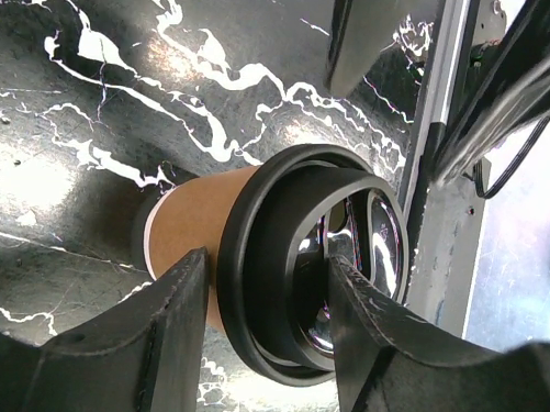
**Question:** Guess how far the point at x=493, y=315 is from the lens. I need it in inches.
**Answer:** 19.7 inches

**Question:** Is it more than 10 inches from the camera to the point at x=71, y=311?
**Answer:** no

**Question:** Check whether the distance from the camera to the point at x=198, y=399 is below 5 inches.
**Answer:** no

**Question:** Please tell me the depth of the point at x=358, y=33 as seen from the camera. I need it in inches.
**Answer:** 5.7 inches

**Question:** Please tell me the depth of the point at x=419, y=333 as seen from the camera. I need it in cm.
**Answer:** 8.0 centimetres

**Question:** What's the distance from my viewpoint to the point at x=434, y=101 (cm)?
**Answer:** 40.5 centimetres

